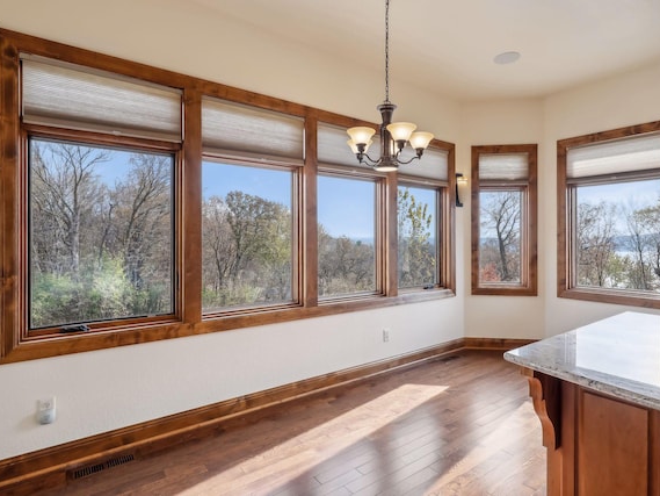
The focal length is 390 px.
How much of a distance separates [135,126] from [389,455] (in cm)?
274

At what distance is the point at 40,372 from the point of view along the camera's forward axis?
233cm

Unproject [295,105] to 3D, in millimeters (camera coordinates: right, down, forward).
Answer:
(-299, -1229, 3384)

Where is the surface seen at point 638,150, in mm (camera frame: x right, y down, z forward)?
(3199, -1010, 4001)

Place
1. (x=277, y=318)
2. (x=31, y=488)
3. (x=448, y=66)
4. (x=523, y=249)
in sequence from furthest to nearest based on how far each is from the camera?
(x=523, y=249) → (x=448, y=66) → (x=277, y=318) → (x=31, y=488)

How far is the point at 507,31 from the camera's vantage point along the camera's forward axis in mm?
3253

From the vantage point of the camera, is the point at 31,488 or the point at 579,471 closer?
the point at 579,471

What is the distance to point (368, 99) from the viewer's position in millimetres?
3917

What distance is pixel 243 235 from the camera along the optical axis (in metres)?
3.27

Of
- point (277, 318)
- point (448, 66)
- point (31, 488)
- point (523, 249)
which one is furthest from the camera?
point (523, 249)

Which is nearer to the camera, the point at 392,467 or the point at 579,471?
the point at 579,471

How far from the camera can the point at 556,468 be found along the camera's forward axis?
1.59 m

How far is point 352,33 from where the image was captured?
3.26m

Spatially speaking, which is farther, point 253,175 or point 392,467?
point 253,175

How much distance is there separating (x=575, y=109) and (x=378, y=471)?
438 cm

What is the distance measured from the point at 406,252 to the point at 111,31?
10.8 feet

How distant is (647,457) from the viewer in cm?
134

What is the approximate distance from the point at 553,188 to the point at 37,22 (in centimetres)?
499

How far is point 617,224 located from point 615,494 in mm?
3725

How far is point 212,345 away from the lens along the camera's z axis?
297cm

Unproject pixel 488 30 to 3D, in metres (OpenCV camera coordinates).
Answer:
(1.32, -1.80, 3.23)

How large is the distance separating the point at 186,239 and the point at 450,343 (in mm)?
3361

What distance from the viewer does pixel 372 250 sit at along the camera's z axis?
4152 mm
